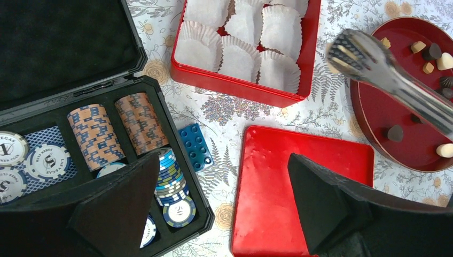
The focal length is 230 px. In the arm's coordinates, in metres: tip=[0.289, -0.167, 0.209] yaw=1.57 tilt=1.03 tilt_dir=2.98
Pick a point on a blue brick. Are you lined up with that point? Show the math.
Blue brick: pixel (195, 147)
Going straight down, the gripper lands at: (192, 161)
Offset right in the picture ≈ 0.004 m
Offset up in the picture ≈ 0.019 m
Picture right, in the arm's axes = (cos(yaw), sin(yaw)) = (cos(1.57), sin(1.57)) = (0.001, 1.000)
Picture up, in the arm's axes = (-sin(yaw), cos(yaw)) = (-1.000, 0.001)
Move = offset right × picture right + offset up × picture up = 0.004 × (0.001, 1.000) + 0.019 × (-1.000, 0.001) = (-0.019, 0.004) m
New position = tip + move = (0.289, -0.167) + (-0.019, 0.004) = (0.270, -0.163) m
Distance to move = √((-0.019)² + 0.004²) = 0.019 m
Lined up (within 0.02 m)? 0.019 < 0.02, so yes
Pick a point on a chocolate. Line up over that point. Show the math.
Chocolate: pixel (395, 133)
Going straight down, the gripper lands at: (192, 161)
Offset right in the picture ≈ 0.366 m
Offset up in the picture ≈ 0.052 m
Picture right, in the arm's axes = (cos(yaw), sin(yaw)) = (cos(1.57), sin(1.57)) = (0.001, 1.000)
Picture up, in the arm's axes = (-sin(yaw), cos(yaw)) = (-1.000, 0.001)
Move = offset right × picture right + offset up × picture up = 0.366 × (0.001, 1.000) + 0.052 × (-1.000, 0.001) = (-0.052, 0.366) m
New position = tip + move = (0.289, -0.167) + (-0.052, 0.366) = (0.237, 0.199) m
Distance to move = √((-0.052)² + 0.366²) = 0.370 m
Lined up already (within 0.02 m)? 0.370 ≥ 0.02, so no
